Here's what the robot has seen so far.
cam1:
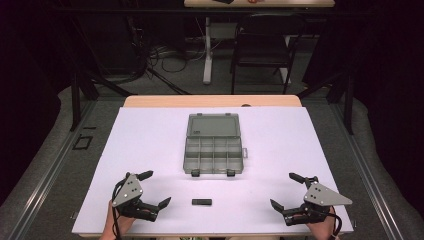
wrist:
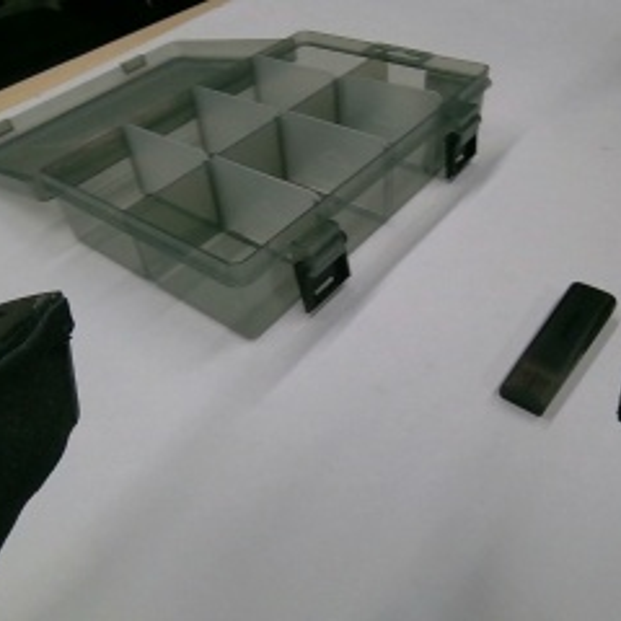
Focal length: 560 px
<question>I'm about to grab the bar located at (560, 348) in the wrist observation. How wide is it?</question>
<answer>0.7 inches</answer>
